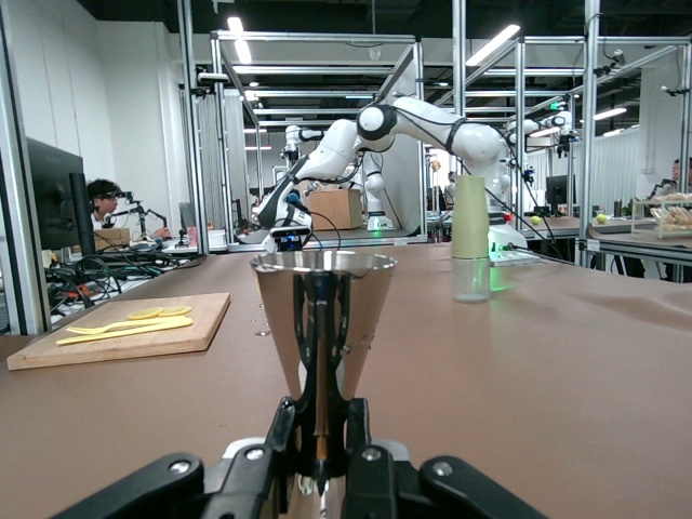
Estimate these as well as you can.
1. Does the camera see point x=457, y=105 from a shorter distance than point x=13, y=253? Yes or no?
No.
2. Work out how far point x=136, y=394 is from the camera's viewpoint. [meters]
Seen from the camera, point x=136, y=394 lies at a depth of 0.441 meters.
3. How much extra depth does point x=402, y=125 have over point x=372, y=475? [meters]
Along the optical axis, point x=402, y=125 is offset behind point x=372, y=475 by 1.080 meters.
